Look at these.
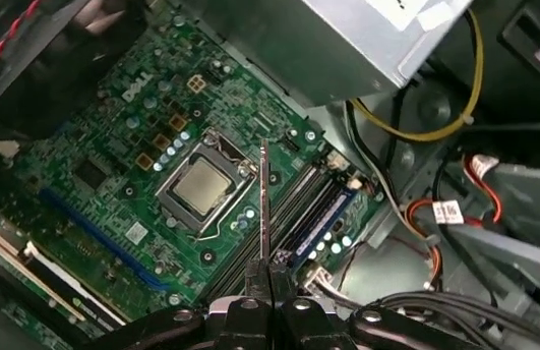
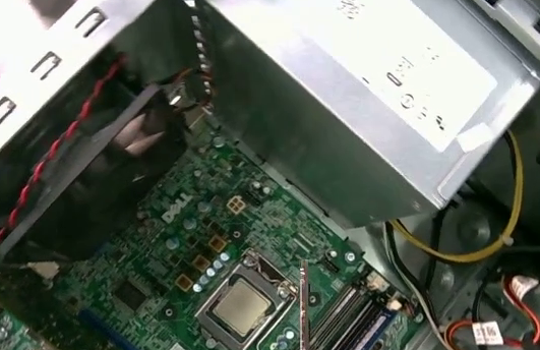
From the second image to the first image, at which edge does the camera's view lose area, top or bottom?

top

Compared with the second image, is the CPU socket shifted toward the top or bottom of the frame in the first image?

top

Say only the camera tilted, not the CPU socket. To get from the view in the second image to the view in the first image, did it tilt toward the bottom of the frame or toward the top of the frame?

toward the bottom of the frame

